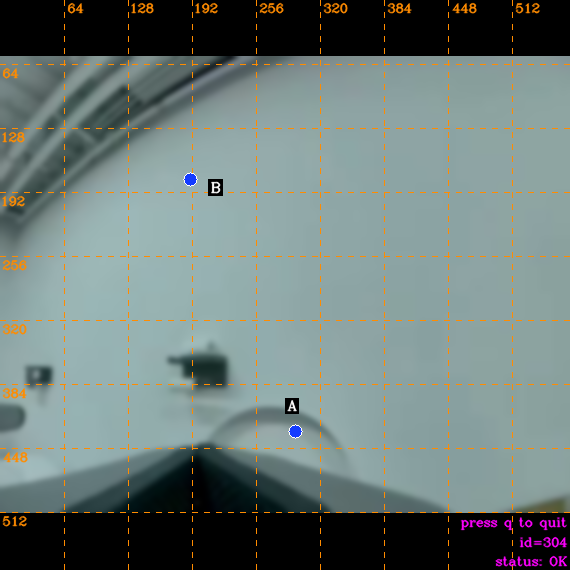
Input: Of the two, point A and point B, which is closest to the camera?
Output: Point A.
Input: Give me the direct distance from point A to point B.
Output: Around 103.8 centimetres.
